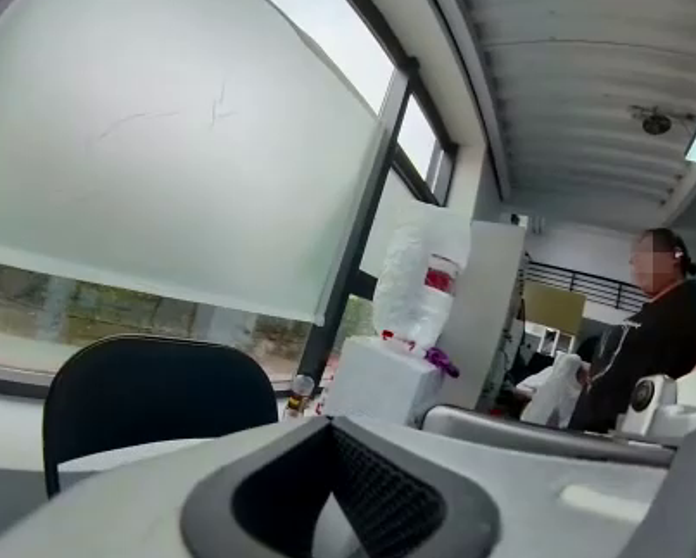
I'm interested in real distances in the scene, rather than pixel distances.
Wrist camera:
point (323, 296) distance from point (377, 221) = 0.57 m
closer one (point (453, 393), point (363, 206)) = Point (363, 206)
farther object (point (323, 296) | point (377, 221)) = Point (377, 221)
